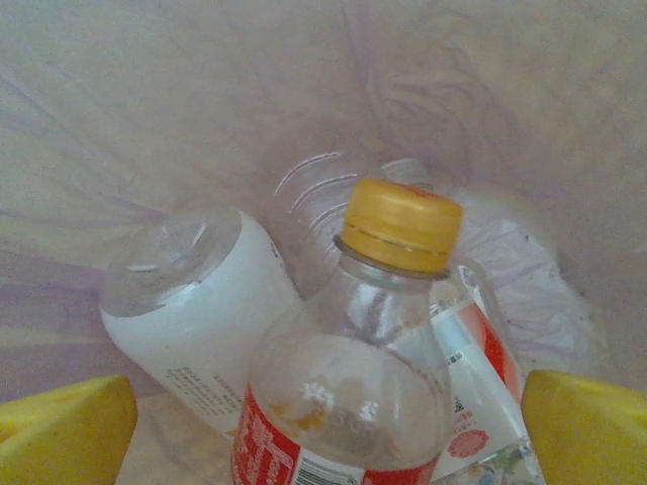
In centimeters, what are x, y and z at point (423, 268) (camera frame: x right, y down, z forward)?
(2.7, 0.7, 10.7)

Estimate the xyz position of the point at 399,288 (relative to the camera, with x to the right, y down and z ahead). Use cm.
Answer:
(2.1, 1.3, 10.9)

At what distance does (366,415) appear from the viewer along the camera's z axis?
0.335 feet

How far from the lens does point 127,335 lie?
0.132 m

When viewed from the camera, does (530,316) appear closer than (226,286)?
No

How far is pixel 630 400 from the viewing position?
73 millimetres

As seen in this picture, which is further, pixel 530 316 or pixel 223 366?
pixel 530 316

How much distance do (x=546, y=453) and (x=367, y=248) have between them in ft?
0.202

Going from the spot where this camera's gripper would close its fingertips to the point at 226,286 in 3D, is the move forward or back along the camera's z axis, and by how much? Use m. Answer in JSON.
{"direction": "forward", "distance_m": 0.037}

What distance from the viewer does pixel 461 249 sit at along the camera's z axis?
266 millimetres

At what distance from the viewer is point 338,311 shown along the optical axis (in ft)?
0.373

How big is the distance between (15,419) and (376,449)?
0.258 feet

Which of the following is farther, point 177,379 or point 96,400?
point 177,379

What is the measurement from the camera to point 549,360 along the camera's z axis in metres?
0.246

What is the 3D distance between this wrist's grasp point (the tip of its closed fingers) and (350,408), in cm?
1.3

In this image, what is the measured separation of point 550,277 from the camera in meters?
0.255

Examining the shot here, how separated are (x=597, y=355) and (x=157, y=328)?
25.4 cm

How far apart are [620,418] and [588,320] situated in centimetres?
21.4

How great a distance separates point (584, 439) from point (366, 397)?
49mm

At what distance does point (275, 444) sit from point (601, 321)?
231 millimetres

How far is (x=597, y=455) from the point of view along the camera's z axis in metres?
0.070

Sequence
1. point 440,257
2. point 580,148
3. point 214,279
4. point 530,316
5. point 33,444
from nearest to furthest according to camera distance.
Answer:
point 33,444, point 440,257, point 214,279, point 580,148, point 530,316

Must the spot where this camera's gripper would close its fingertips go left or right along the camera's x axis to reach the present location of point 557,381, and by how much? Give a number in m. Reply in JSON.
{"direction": "right", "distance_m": 0.048}

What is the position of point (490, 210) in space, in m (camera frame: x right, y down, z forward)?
(0.109, -0.021, 0.258)

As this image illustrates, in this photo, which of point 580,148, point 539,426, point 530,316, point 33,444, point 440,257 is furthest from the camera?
point 530,316

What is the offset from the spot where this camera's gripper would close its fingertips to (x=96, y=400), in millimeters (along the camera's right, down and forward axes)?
(-48, -3, -13)

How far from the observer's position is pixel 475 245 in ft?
0.873
